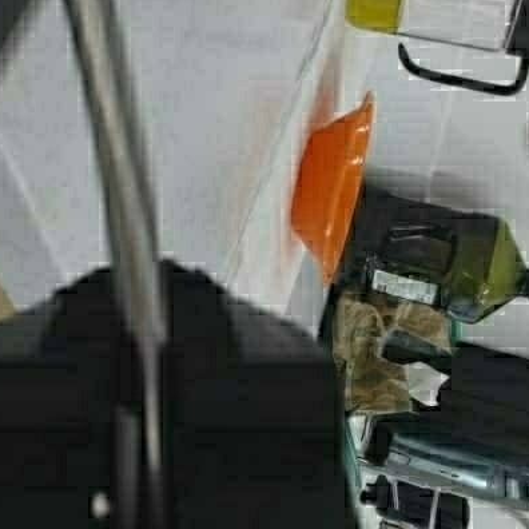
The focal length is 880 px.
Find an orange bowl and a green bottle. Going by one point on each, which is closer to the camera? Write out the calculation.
Orange bowl: pixel (334, 154), depth ≈ 69.5 cm
Green bottle: pixel (441, 258), depth ≈ 110.2 cm
Compare the depths: 69.5 < 110.2
Answer: orange bowl
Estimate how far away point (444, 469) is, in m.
1.531
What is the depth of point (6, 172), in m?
0.272
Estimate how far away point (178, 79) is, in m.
0.389
